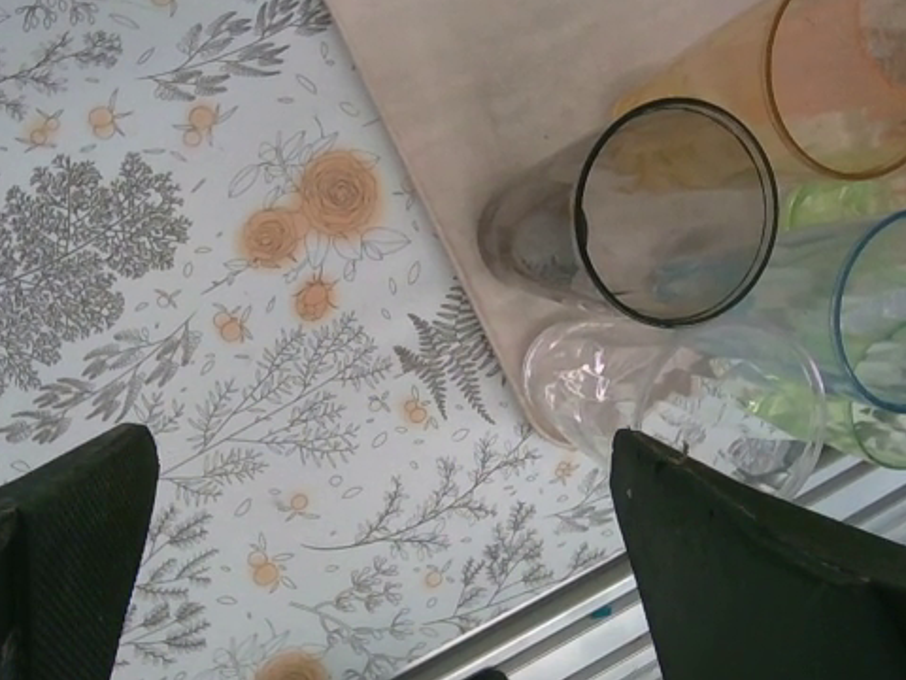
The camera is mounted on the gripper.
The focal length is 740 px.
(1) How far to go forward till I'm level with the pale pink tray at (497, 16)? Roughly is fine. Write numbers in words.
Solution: thirty centimetres
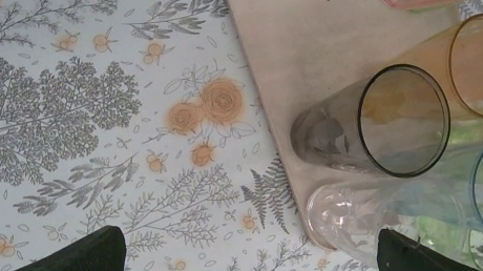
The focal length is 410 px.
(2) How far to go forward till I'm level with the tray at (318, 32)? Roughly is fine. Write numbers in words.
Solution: thirty-two centimetres
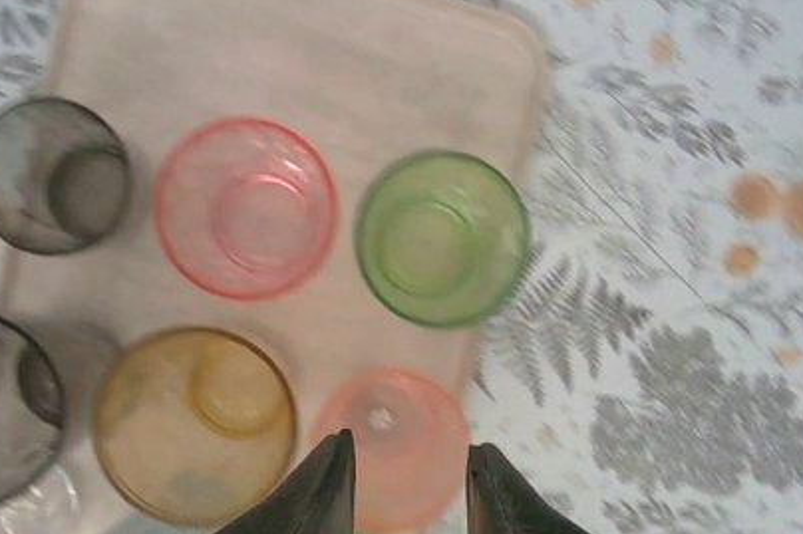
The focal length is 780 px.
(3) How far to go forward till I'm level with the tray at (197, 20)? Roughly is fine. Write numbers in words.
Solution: thirty-four centimetres
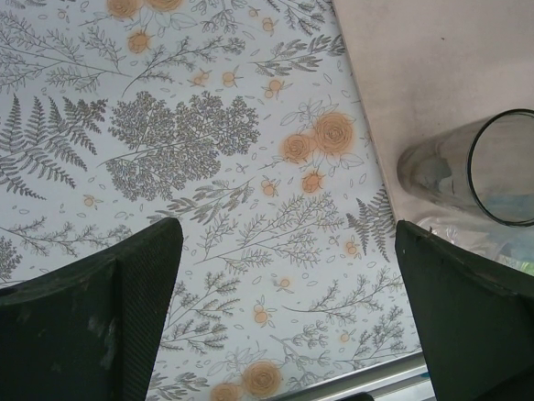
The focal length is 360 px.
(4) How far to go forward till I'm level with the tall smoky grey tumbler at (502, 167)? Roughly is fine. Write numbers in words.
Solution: fourteen centimetres
